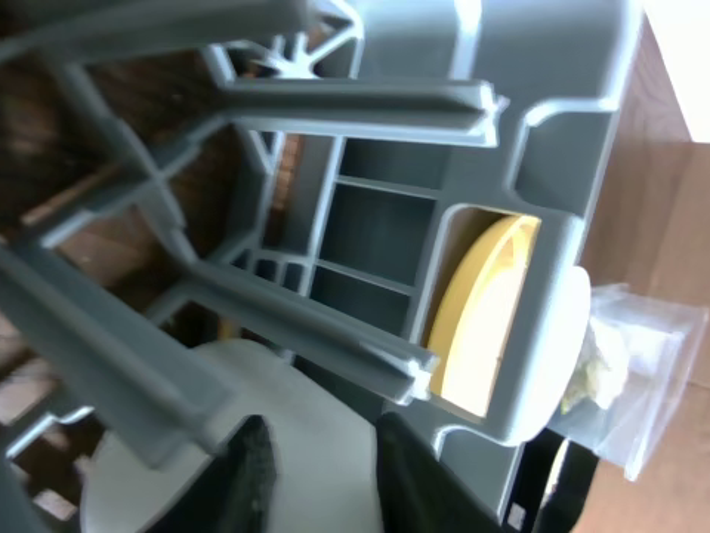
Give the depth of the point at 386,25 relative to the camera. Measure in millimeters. about 157 millimeters
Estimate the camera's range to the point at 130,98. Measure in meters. about 0.124 meters
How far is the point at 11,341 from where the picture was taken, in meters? about 0.116 meters
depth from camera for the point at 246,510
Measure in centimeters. about 6.8 centimeters
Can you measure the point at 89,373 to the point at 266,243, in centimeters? about 9.2 centimeters
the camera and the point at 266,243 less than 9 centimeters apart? no
